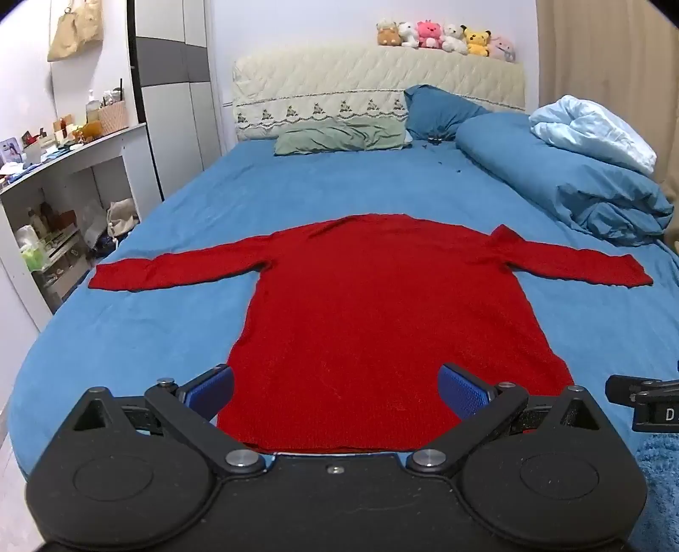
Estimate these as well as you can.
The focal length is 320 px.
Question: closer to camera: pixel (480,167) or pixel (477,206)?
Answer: pixel (477,206)

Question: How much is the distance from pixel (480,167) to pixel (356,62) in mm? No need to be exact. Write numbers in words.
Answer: nine hundred sixty-three millimetres

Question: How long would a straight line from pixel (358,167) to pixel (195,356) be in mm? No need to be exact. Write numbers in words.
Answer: nine hundred sixteen millimetres

